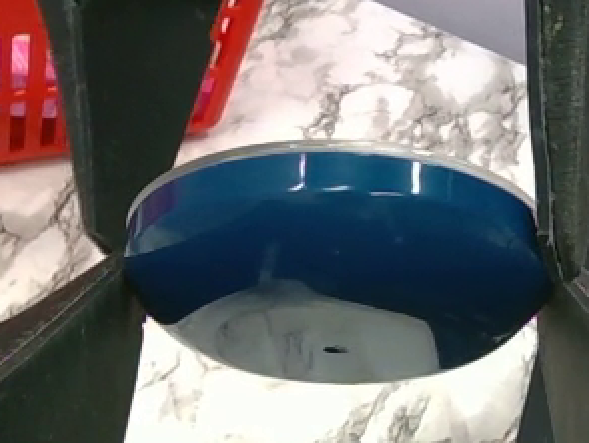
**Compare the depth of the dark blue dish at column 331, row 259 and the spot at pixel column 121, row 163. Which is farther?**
the spot at pixel column 121, row 163

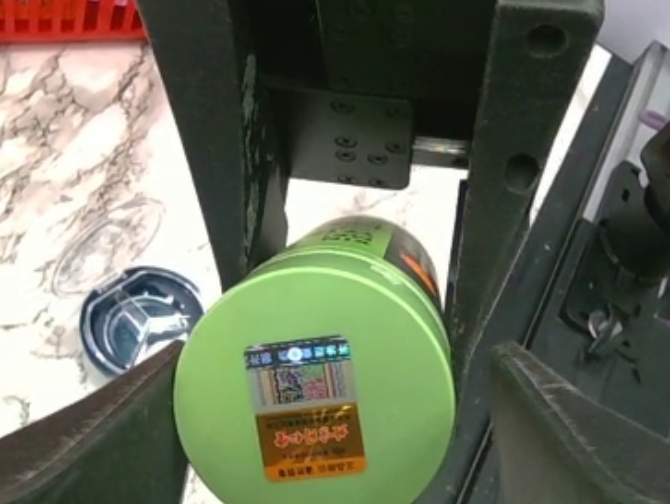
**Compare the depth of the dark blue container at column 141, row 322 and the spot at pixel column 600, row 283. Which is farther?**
the spot at pixel column 600, row 283

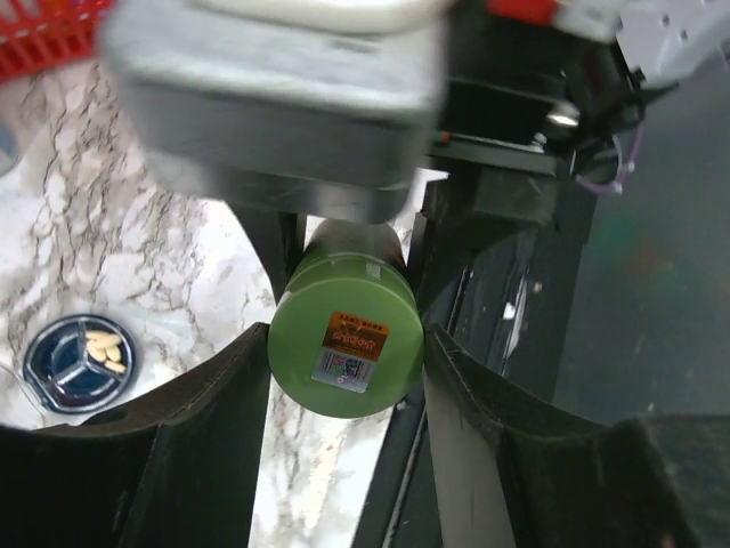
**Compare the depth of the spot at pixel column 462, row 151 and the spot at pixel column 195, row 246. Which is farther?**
the spot at pixel column 195, row 246

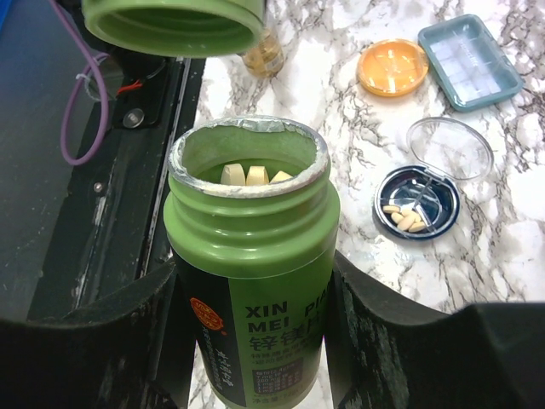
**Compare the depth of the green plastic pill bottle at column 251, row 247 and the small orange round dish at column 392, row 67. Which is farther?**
the small orange round dish

